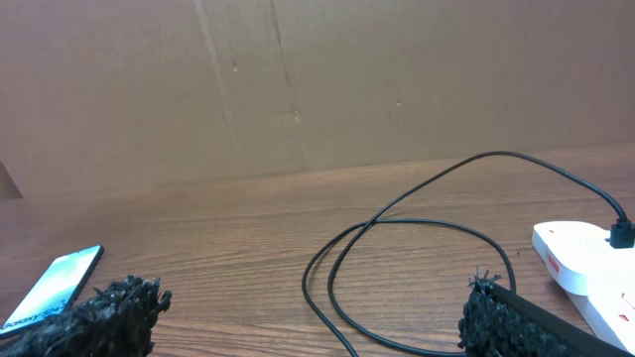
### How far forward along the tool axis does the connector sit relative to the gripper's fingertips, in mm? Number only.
140

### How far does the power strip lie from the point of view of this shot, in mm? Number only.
256

